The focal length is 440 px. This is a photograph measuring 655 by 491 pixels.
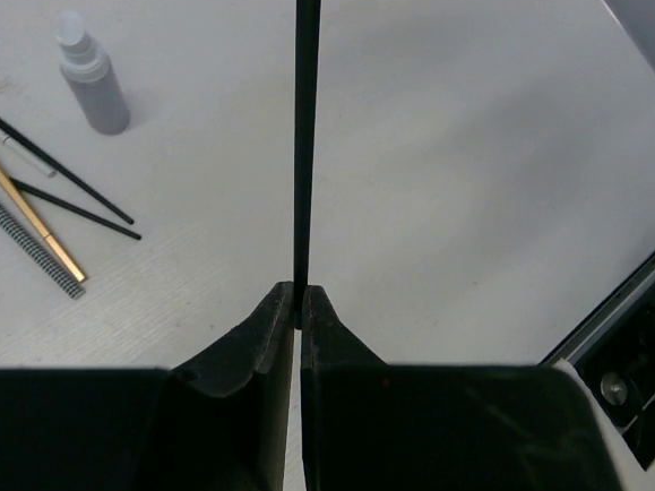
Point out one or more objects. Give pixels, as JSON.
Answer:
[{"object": "thin black pencil", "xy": [308, 123]}]

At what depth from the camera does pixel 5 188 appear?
1.003 feet

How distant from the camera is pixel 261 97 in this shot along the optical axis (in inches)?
15.11

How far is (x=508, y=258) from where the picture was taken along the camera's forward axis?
16.51 inches

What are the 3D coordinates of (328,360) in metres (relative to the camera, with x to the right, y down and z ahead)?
(0.000, 0.021, 0.083)

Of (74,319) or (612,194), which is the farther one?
(612,194)

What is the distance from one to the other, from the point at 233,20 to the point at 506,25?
29.6 cm

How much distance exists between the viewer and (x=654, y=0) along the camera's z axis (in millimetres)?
545

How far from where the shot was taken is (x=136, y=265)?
0.327 metres

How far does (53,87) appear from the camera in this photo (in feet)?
1.106

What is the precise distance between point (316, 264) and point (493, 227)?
17.9cm

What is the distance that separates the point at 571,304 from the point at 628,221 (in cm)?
12.5

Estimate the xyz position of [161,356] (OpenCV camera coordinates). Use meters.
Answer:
(-0.121, 0.081, 0.319)

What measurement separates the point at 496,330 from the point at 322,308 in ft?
1.066

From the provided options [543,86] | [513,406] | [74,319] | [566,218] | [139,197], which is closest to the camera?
[513,406]

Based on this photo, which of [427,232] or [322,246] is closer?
[322,246]

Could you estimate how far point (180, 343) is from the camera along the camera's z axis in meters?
0.324

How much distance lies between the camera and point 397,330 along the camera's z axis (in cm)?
37.3
